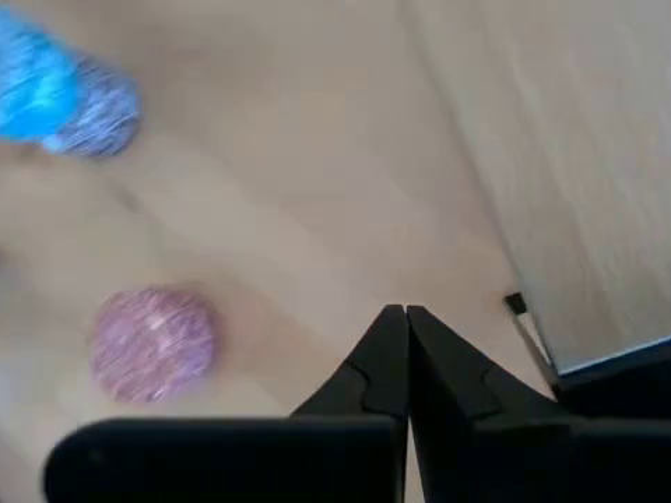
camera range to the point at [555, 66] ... 0.221 m.
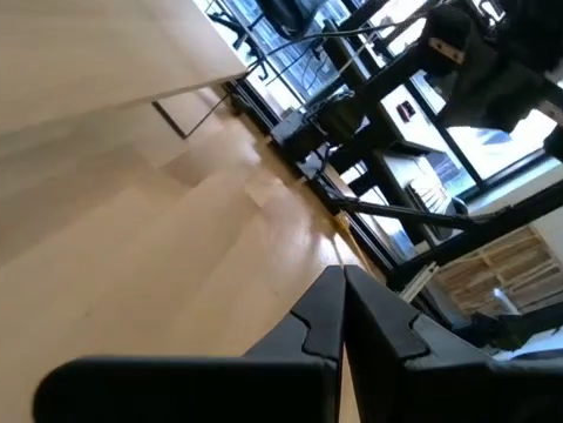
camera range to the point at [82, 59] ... 0.290 m.
